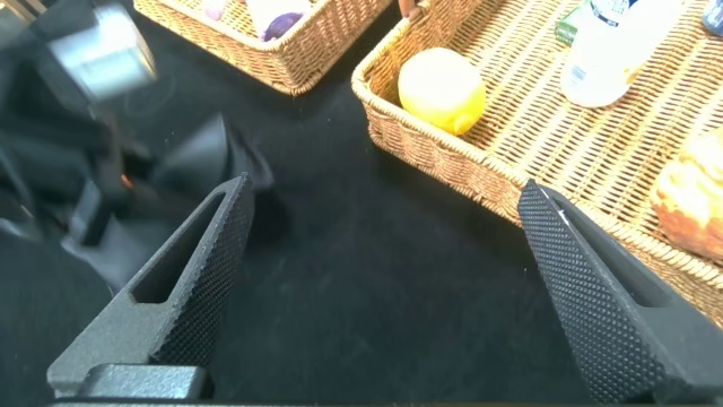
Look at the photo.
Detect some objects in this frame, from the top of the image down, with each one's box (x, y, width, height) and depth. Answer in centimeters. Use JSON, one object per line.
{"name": "wicker basket", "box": [352, 0, 371, 328], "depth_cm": 28.3}
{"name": "wicker basket", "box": [134, 0, 258, 95], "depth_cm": 36.5}
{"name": "white plastic bottle", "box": [560, 0, 121, 107], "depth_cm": 24.2}
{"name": "yellow lemon", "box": [398, 47, 88, 88], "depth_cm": 28.5}

